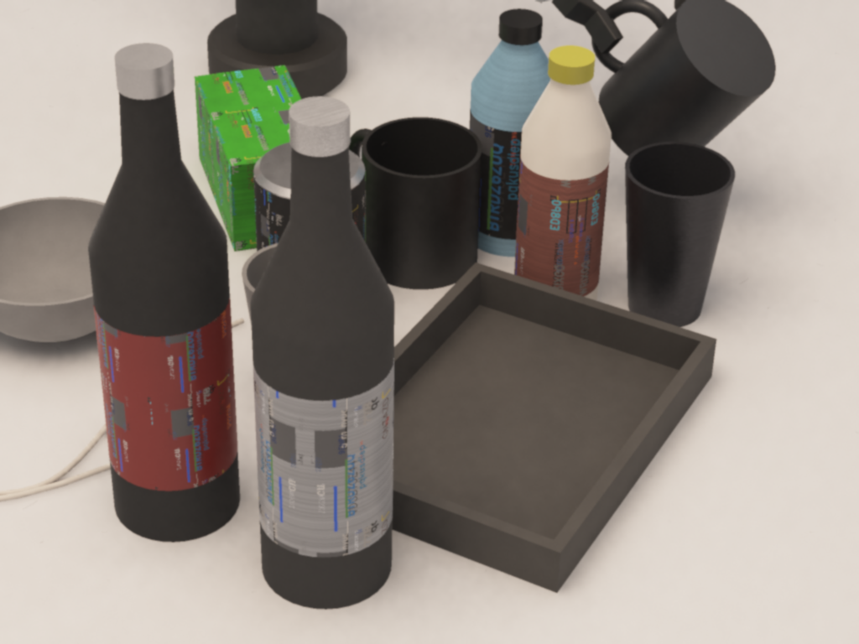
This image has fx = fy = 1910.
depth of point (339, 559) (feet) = 3
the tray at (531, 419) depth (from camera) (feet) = 4
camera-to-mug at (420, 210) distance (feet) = 4
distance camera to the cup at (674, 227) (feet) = 4
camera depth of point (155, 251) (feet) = 3
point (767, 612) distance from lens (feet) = 4
